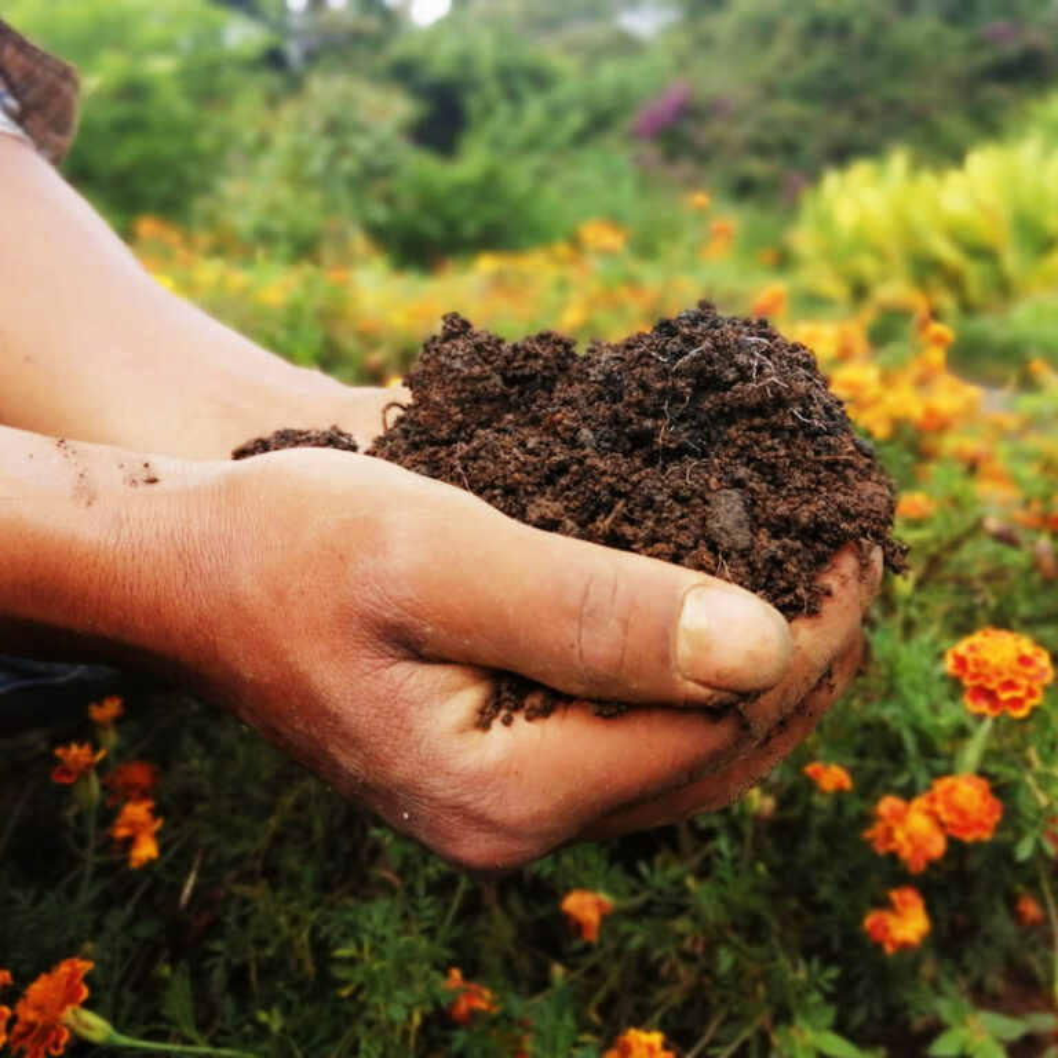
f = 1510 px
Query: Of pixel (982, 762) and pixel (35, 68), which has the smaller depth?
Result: Pixel (982, 762).
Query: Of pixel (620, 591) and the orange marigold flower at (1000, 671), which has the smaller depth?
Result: Pixel (620, 591).
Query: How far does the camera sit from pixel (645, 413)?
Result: 53.1 cm.
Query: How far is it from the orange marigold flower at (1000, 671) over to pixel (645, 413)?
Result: 19.3 cm.
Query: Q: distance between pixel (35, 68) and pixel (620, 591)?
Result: 49.7 cm.
